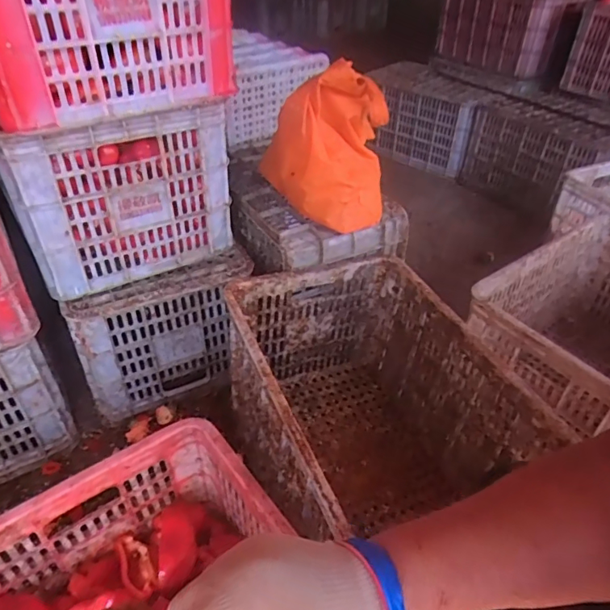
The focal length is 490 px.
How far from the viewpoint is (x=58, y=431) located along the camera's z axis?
91.1cm

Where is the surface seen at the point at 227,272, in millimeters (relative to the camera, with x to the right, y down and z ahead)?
(-145, -61, 920)

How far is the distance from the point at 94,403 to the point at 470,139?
4.967 feet

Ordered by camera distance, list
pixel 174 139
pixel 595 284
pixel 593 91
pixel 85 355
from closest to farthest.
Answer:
pixel 174 139, pixel 85 355, pixel 595 284, pixel 593 91

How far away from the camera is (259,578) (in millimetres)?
257

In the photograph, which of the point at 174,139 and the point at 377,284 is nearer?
the point at 174,139

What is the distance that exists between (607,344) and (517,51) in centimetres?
137.3

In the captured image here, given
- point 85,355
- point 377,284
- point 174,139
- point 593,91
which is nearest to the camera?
point 174,139

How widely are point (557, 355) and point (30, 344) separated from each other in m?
0.84

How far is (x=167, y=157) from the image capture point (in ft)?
2.60

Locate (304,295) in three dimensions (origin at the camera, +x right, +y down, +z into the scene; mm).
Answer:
(-1, -18, 940)

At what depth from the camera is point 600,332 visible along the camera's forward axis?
3.903 ft

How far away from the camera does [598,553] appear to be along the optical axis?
0.30 m

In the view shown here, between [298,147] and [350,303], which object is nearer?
[298,147]

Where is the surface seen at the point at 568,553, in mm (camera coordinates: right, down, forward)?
(158, 149, 296)

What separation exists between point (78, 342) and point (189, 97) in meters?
0.46

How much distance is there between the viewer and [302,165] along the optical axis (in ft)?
2.79

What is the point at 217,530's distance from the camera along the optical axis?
0.71 meters

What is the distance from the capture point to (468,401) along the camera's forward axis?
82.8cm

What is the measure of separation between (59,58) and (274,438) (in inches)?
22.69

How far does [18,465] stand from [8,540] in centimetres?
37.9

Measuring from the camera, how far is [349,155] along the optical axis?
0.89 metres

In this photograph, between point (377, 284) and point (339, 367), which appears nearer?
point (377, 284)
